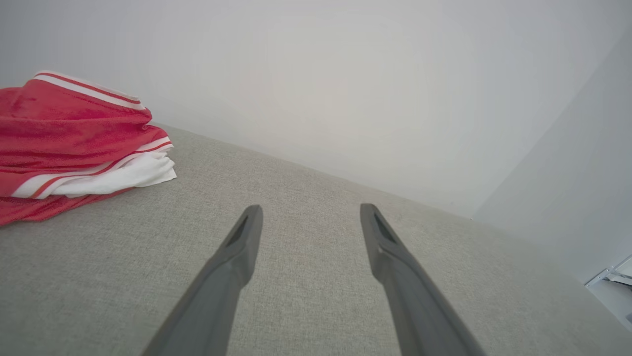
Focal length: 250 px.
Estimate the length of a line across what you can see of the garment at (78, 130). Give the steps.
Real span ≈ 12.0 cm
Opposite edges: (72, 77), (88, 202)
Span in the image = √((88 − 72)² + (202 − 77)²) = 126 px
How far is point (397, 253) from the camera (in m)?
0.075
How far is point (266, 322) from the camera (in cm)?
19.4
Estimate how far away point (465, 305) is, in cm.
27.8
